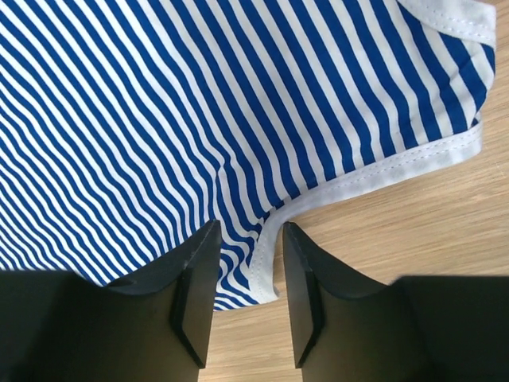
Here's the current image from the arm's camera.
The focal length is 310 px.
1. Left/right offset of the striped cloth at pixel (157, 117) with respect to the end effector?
Left 4.8 centimetres.
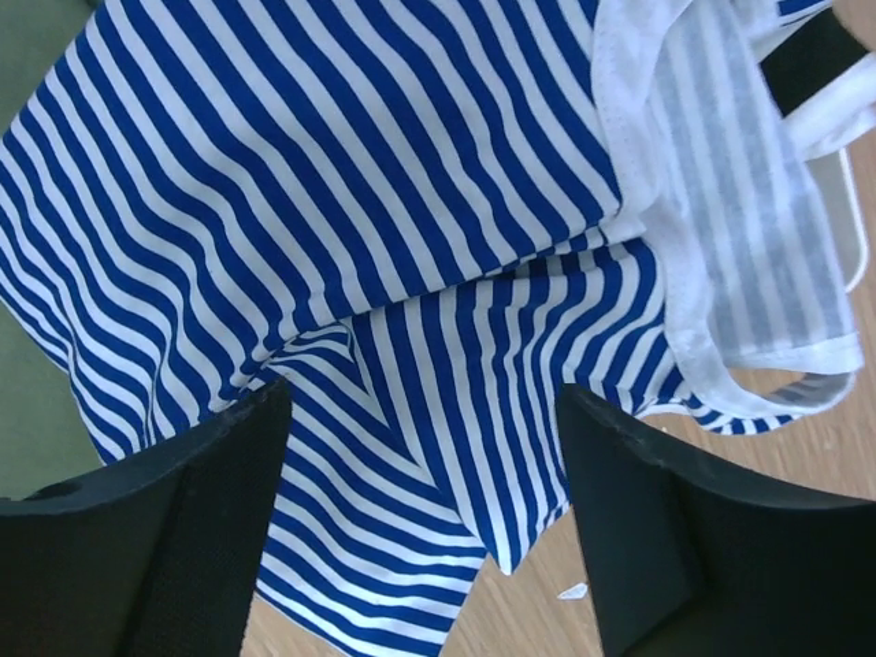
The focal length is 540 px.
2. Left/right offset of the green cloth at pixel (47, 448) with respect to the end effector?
Left 14.0 centimetres.
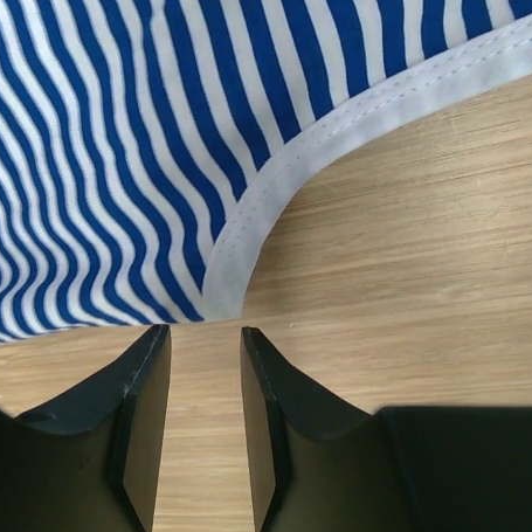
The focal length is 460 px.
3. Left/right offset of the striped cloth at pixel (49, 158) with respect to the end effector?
Left 5.1 centimetres.
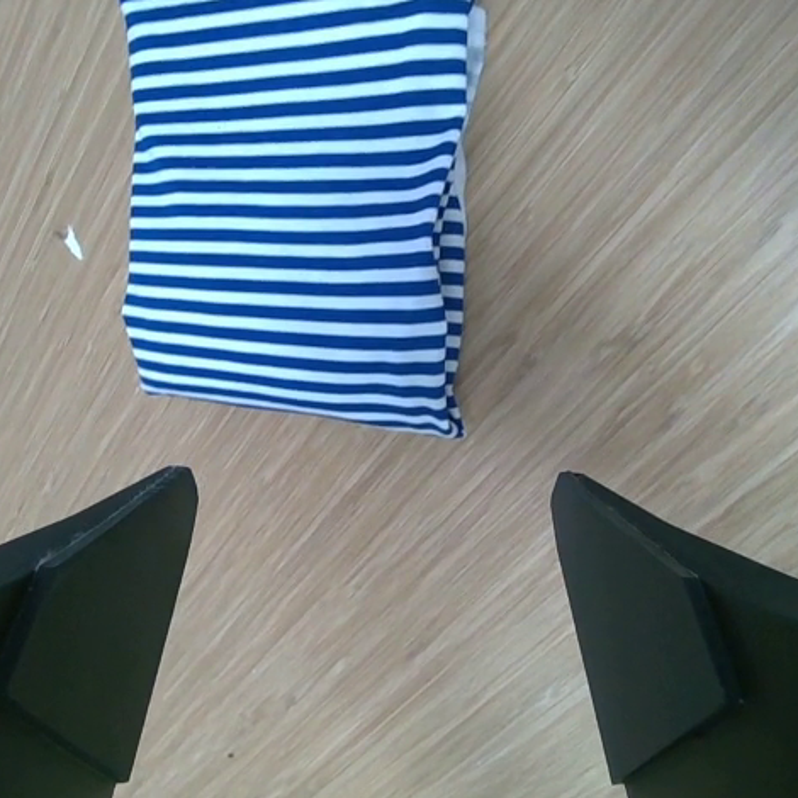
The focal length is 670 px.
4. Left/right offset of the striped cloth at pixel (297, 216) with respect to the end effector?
Left 2.9 centimetres.
